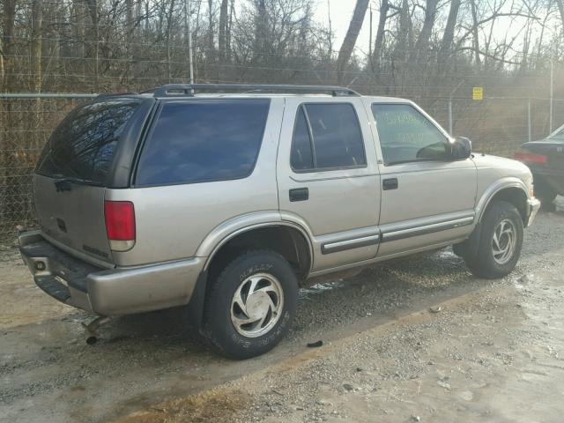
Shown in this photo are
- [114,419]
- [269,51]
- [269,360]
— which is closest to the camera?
[114,419]

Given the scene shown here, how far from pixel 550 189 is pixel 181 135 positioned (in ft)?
24.7

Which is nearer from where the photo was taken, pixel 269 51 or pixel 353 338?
pixel 353 338

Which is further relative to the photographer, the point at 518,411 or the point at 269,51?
the point at 269,51

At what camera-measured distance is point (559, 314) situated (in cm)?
464

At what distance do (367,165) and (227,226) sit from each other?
1389mm

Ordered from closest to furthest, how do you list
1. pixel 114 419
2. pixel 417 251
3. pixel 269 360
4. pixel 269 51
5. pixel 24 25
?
pixel 114 419 → pixel 269 360 → pixel 417 251 → pixel 24 25 → pixel 269 51

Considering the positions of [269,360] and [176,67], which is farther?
[176,67]

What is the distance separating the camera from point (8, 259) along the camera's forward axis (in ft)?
21.3

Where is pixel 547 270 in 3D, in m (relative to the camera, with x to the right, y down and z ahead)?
(2.84, 0.63, 5.95)

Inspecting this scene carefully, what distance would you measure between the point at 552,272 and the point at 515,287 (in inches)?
29.4

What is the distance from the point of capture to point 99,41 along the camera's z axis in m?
8.52

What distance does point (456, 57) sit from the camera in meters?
16.3

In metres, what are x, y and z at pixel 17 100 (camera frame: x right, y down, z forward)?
(-3.48, -1.46, 7.32)

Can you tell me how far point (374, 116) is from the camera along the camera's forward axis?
181 inches

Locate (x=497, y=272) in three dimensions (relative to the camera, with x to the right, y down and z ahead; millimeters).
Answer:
(2162, 614, 5594)

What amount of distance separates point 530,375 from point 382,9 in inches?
623

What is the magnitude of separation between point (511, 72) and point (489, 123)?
5056mm

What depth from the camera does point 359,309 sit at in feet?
15.9

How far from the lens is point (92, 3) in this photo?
28.9 feet

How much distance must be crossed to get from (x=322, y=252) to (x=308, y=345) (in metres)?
0.69

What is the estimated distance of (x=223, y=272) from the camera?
12.1 ft

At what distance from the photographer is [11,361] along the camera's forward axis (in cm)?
389
